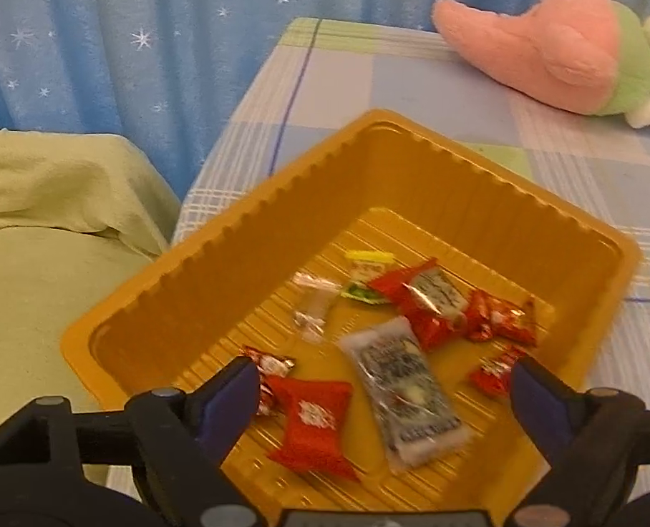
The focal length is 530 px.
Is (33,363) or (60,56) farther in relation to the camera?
(60,56)

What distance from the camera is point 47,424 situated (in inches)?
3.37

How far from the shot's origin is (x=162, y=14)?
72.5cm

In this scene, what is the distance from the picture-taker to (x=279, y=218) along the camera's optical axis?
12.94 inches

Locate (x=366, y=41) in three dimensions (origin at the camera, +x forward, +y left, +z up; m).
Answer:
(0.615, -0.047, 0.272)

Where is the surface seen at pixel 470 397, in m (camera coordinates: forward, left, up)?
(0.299, -0.084, -0.080)

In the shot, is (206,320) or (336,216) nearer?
(206,320)

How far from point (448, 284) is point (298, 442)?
13.4 cm

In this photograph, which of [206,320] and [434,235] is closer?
[206,320]

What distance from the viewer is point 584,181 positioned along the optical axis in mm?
440

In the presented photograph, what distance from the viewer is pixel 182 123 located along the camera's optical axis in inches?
34.28

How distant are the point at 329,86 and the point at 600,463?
51.2 cm

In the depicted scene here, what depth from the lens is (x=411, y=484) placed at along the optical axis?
0.264 metres

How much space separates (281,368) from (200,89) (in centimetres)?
66.0

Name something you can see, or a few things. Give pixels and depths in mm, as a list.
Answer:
- red candy (311,432): 254 mm
- silver packet (407,403): 273 mm
- yellow-topped sweet (368,260): 352 mm
- orange tray (228,242): 303 mm

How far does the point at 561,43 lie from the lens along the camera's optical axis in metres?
0.432

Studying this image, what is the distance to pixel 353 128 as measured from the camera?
36.0 cm

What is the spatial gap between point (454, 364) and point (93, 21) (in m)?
0.793
